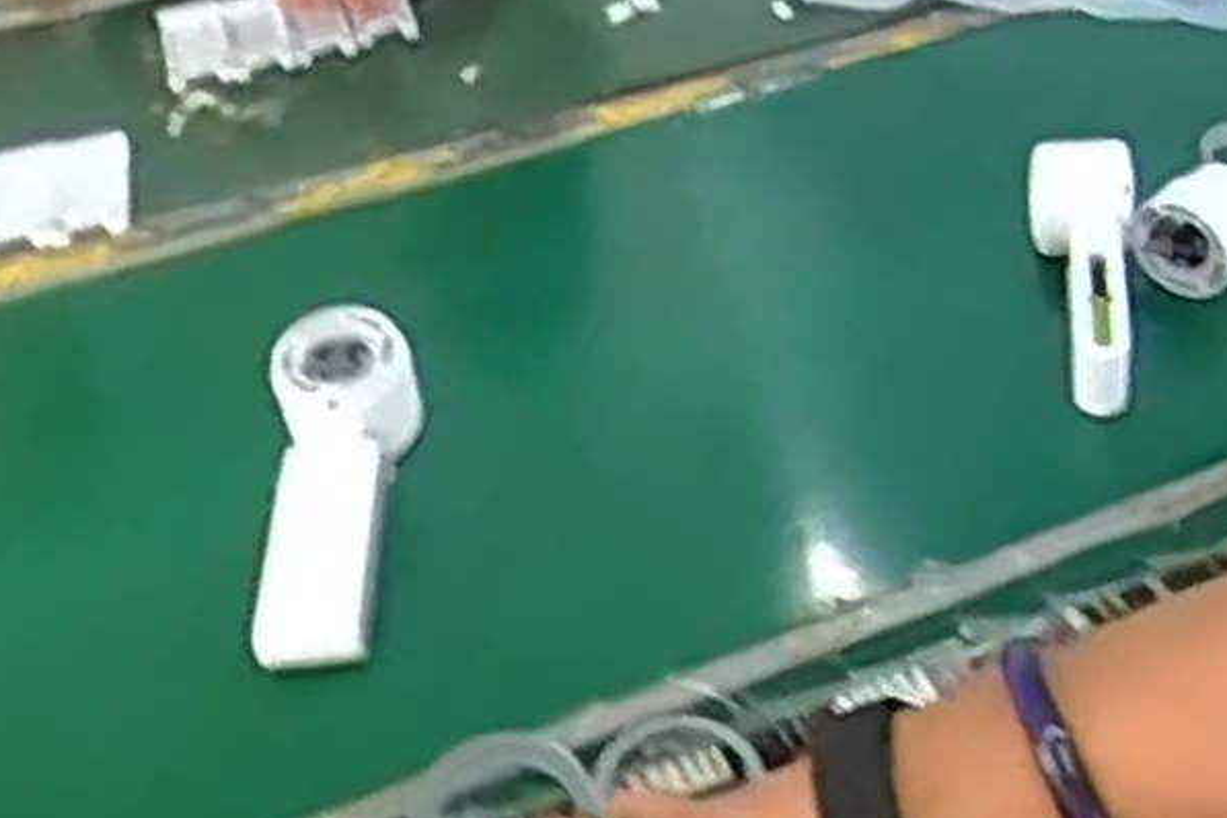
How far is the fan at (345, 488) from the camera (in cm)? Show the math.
Edges: (352, 303), (326, 670)
True size ~ 15.7 cm
Size in pixels = sqrt((352 - 326)**2 + (670 - 303)**2) = 368 px
Focal length ~ 1610 px
Distance = focal length * true size / size in pixels = 1610 * 15.7 / 368 = 68.7 cm
